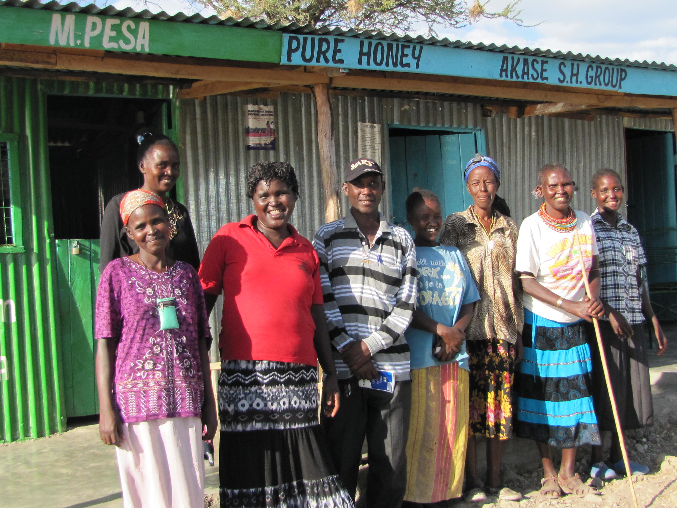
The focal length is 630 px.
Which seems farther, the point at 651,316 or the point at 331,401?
the point at 651,316

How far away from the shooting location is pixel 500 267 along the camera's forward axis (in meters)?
3.50

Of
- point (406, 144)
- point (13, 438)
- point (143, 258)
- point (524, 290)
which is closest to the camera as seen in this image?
point (143, 258)

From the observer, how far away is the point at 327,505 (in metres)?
2.75

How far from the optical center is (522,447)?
4.08 metres

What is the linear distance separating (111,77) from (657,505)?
15.2ft

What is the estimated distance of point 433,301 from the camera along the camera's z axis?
128 inches

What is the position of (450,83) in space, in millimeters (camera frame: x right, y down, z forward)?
(947, -1434, 5340)

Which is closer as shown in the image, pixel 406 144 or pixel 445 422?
pixel 445 422

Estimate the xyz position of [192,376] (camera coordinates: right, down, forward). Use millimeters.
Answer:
(-571, 481, 2480)

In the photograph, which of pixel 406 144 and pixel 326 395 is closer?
pixel 326 395

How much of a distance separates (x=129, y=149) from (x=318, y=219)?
2.02 m

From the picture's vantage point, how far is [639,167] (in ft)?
29.0

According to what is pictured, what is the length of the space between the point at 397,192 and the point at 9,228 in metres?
3.66

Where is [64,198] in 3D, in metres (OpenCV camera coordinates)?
(-3.25, -0.66, 7.52)

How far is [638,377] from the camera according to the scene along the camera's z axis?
403cm

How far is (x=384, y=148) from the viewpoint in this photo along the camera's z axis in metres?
5.98

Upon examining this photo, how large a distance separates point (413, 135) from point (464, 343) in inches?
163

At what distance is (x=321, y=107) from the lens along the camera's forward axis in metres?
4.70

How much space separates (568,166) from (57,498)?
5900mm

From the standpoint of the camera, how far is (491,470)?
3666 millimetres

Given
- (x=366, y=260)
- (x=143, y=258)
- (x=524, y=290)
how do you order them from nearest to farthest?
(x=143, y=258) < (x=366, y=260) < (x=524, y=290)

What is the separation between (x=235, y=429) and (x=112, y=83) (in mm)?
3194
